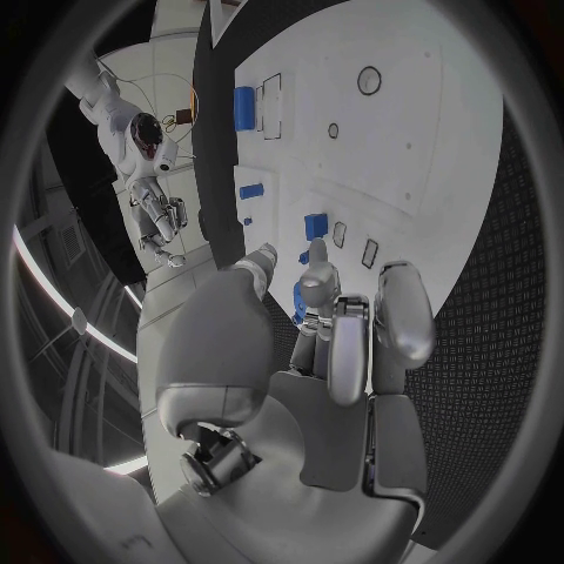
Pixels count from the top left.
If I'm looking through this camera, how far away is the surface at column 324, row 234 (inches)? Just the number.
6.6
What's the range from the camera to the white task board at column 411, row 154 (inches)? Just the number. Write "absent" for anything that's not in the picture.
3.0
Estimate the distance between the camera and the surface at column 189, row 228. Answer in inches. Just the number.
64.7
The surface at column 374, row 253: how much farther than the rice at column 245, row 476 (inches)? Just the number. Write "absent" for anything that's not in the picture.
absent
